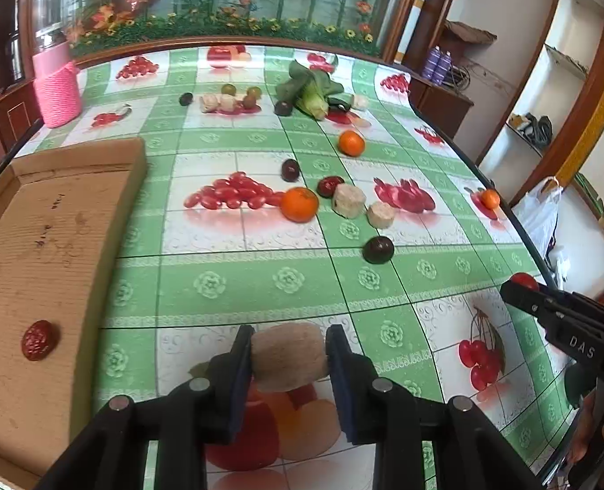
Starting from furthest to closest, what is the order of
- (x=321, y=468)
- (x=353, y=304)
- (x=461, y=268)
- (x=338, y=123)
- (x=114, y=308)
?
(x=338, y=123) → (x=461, y=268) → (x=353, y=304) → (x=114, y=308) → (x=321, y=468)

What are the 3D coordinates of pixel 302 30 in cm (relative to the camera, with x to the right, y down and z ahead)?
(1.9, -102.3, 100.3)

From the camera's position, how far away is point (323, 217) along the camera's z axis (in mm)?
251

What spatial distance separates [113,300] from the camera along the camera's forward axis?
156 mm

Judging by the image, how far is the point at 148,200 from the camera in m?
0.220

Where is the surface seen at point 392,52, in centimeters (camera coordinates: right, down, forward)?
(48.6, -102.1, 112.0)

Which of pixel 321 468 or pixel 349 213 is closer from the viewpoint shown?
pixel 321 468

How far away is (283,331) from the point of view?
4.18 inches

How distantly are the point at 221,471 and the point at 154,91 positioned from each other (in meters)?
0.544

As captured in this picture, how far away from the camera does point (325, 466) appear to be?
0.122m

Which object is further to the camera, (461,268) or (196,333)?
(461,268)

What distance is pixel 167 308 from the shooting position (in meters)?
0.164

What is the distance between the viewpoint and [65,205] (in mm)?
191

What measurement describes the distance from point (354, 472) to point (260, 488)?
0.190ft

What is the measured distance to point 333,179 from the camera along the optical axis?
0.858ft

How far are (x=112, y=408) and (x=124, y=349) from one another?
0.102 metres

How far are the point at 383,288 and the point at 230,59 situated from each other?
51.2cm

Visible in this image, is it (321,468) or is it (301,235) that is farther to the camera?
(301,235)

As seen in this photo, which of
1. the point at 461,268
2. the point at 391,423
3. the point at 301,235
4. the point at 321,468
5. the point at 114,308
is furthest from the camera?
the point at 461,268

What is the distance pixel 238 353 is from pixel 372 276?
15.1 centimetres

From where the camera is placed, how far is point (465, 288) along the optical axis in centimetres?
23.7

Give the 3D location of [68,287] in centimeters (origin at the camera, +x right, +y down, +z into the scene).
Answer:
(-17.4, 2.9, 14.7)

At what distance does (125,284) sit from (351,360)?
16.5 cm
